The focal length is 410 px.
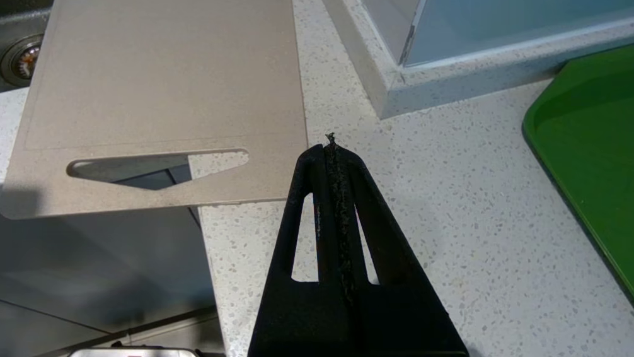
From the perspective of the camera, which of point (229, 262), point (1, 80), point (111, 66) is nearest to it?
point (229, 262)

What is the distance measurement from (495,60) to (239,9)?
0.826ft

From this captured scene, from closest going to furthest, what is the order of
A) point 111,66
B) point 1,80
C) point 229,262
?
point 229,262, point 111,66, point 1,80

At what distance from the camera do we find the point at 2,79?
2.067 ft

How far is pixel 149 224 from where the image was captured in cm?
48.4

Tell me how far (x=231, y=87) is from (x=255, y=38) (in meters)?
0.064

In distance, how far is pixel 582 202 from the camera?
0.341m

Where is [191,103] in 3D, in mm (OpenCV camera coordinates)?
(-115, -68, 361)

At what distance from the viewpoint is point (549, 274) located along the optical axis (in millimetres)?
317

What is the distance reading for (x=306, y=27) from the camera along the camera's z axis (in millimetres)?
411

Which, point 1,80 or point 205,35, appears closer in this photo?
point 205,35

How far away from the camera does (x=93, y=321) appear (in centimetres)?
83.5

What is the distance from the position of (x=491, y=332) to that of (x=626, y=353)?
0.093m

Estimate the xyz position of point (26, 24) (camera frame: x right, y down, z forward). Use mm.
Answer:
(-520, -276, 683)

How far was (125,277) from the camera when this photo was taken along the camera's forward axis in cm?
63.7

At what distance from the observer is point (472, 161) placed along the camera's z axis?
35.7 centimetres

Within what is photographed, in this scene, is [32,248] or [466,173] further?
[32,248]

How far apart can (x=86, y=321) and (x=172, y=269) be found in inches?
12.57

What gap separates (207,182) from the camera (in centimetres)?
32.7

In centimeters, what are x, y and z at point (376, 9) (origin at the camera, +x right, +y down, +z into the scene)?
(4.9, -14.2, 34.3)

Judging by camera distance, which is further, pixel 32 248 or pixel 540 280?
pixel 32 248

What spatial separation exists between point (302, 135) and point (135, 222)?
24.7 centimetres

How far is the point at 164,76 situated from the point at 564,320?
38.4 cm
